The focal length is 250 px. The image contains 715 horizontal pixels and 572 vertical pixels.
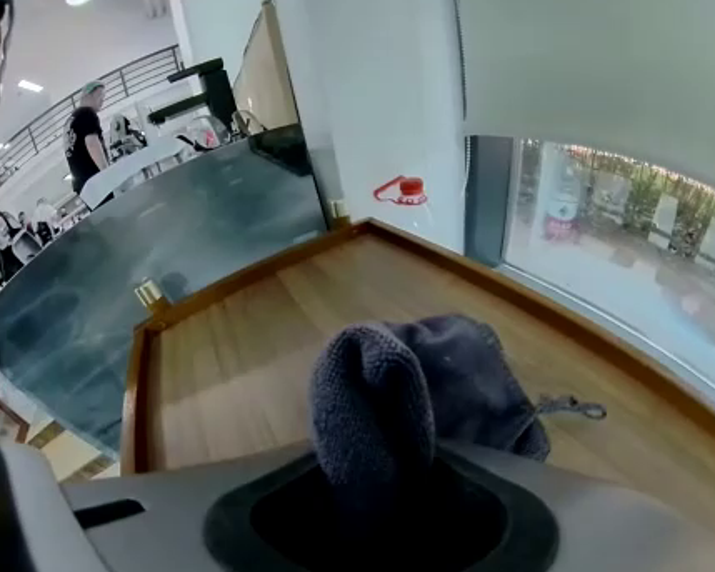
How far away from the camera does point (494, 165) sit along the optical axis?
415mm

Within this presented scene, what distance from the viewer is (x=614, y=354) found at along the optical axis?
11.0 centimetres

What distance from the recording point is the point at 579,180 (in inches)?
16.45

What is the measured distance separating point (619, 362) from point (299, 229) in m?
0.350

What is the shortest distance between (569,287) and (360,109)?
553 millimetres

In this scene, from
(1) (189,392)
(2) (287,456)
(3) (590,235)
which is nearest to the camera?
(2) (287,456)

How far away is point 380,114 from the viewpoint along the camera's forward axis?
0.313 metres

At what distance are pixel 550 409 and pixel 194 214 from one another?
1.180ft

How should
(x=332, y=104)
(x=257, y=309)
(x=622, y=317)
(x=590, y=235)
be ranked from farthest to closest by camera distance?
(x=590, y=235)
(x=622, y=317)
(x=332, y=104)
(x=257, y=309)

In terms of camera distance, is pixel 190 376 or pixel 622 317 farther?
pixel 622 317

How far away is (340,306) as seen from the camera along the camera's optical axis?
21.3cm

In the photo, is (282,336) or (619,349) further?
(282,336)

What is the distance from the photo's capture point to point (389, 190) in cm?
36.6

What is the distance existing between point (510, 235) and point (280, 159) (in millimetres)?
518

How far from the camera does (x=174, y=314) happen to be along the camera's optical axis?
9.23 inches

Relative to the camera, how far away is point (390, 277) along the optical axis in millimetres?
234

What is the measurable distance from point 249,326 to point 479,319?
190mm

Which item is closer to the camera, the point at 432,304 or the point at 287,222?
the point at 432,304

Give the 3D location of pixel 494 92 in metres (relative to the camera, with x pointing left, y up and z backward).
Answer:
(-0.179, 0.277, -0.279)

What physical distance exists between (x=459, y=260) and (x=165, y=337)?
0.290m

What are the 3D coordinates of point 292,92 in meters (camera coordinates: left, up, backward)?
(0.100, 0.283, -0.326)

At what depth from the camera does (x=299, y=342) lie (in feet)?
0.613

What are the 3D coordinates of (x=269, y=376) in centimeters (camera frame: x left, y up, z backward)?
(6.3, -6.1, -16.6)
